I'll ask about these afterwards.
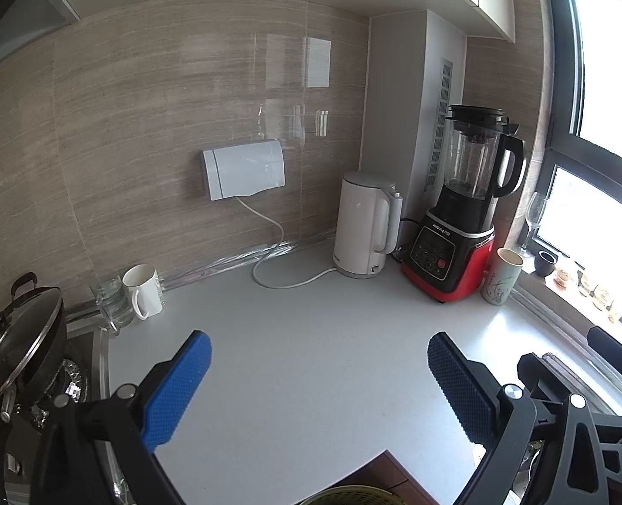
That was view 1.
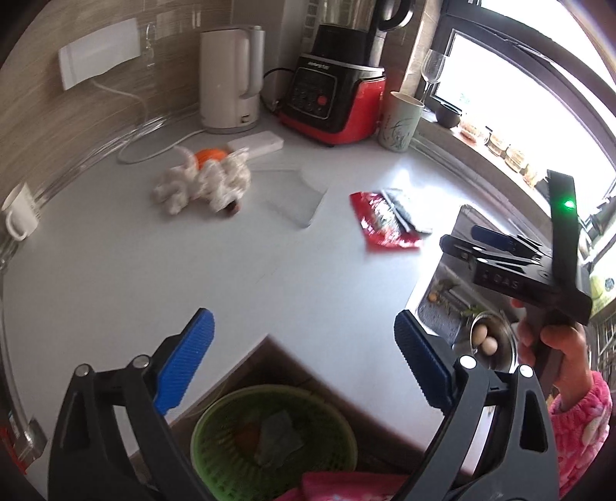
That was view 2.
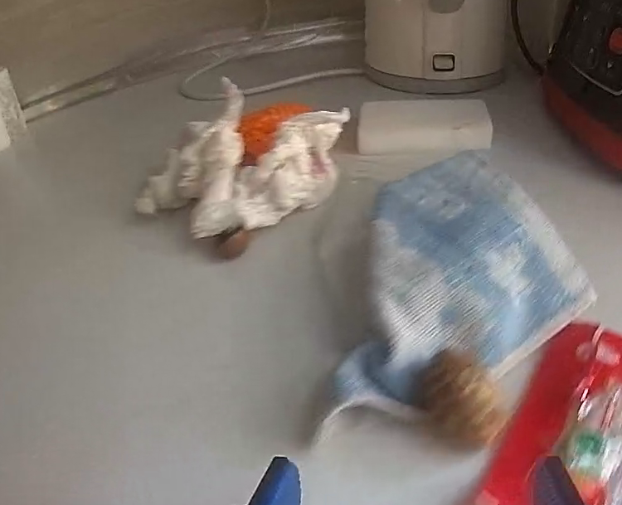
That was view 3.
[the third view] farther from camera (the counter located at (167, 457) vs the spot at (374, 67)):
the spot at (374, 67)
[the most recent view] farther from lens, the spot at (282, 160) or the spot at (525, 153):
the spot at (525, 153)
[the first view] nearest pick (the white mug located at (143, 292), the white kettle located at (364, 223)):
the white mug
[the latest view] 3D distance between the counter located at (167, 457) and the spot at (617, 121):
342mm
